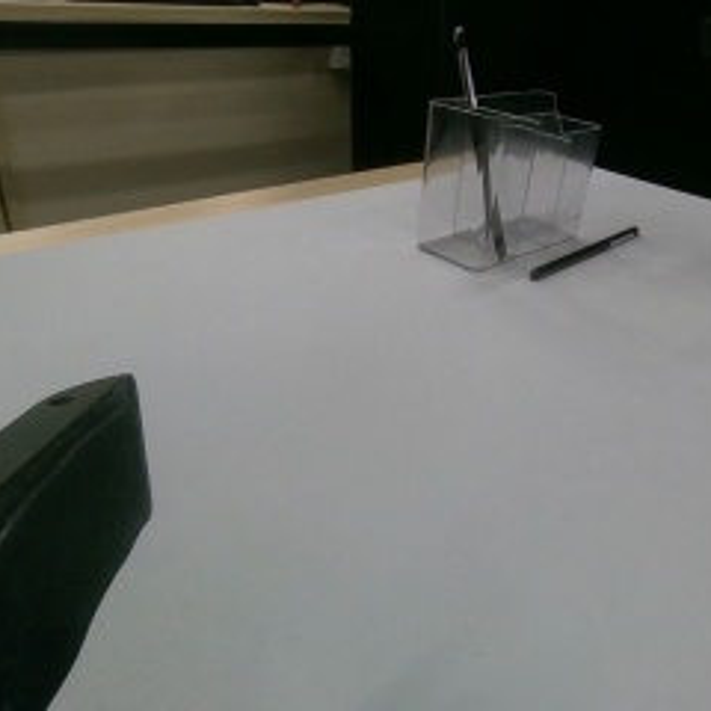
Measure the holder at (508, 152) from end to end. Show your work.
True size ≈ 12.5 cm
Opposite edges: (511, 93), (511, 259)
Size in the image = 259 − 93 = 166 px
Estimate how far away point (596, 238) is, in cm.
51.1
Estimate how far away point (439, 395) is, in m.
0.305
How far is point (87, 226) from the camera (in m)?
0.515
